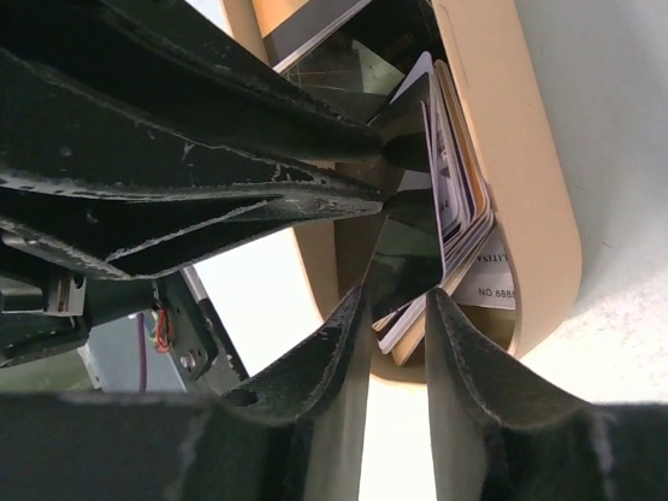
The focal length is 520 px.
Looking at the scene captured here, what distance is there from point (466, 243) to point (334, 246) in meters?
0.083

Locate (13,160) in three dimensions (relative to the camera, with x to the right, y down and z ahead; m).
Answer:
(-0.050, -0.014, 0.088)

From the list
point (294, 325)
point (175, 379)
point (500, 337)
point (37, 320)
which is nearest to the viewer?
point (500, 337)

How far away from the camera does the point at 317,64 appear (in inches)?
7.12

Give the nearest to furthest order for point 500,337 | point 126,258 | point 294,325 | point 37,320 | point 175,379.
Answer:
point 126,258 < point 500,337 < point 294,325 < point 37,320 < point 175,379

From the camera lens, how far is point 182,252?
16.1 centimetres

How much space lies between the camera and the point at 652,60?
0.127 metres

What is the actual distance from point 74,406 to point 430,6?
0.435ft

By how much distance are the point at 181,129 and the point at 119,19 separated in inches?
0.95

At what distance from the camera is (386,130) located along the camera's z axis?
164 mm

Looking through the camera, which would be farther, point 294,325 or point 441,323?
point 294,325

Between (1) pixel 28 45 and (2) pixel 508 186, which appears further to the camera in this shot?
(2) pixel 508 186

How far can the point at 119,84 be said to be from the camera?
12.5 cm

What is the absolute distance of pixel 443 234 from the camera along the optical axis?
0.454 ft

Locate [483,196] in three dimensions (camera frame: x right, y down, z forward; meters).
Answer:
(0.039, -0.014, 0.129)

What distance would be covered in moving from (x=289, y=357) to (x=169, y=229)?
0.064 meters

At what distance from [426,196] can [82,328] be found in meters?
0.356

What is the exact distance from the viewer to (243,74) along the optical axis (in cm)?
13.2

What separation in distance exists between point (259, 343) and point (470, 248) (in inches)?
10.15

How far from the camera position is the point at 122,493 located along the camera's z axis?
0.104 ft

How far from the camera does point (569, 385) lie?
6.92 inches

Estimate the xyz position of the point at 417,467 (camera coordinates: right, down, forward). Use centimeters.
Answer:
(4.3, 11.1, 26.4)
